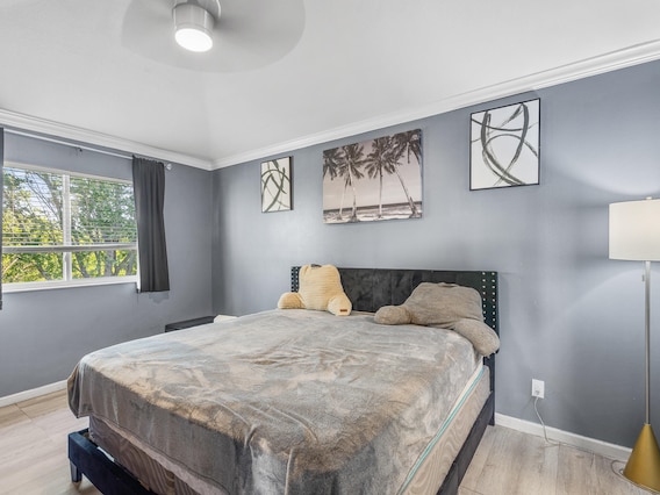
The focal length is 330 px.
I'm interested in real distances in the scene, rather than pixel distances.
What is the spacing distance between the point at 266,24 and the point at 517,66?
165 centimetres

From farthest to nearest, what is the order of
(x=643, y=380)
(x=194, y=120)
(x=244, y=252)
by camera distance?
(x=244, y=252)
(x=194, y=120)
(x=643, y=380)

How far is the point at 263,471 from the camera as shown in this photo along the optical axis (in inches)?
36.9

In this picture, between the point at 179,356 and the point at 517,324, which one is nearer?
the point at 179,356

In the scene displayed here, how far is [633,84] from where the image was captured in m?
2.15

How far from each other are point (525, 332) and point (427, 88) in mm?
1926

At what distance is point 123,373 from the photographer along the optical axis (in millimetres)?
1488

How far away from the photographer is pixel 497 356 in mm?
2567

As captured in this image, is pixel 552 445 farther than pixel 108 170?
No

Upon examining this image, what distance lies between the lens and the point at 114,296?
3.47 m

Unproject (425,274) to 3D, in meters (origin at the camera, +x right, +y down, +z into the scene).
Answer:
(0.79, 0.23, 2.80)

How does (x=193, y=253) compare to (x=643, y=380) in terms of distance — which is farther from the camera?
(x=193, y=253)

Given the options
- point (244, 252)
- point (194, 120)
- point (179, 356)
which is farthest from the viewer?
point (244, 252)

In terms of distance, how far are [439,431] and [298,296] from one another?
187 centimetres

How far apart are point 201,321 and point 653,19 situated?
4396 millimetres

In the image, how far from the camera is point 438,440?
1.48 metres

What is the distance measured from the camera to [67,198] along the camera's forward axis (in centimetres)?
315

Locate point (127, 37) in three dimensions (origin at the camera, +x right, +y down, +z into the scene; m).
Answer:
(-1.14, -1.18, 1.83)

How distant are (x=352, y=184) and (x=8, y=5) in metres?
2.53

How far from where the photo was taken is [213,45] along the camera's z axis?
75.5 inches

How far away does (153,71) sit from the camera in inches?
86.3

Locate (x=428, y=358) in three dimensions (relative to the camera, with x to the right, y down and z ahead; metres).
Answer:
(0.49, 0.56, 1.70)

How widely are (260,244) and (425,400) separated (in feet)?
9.88
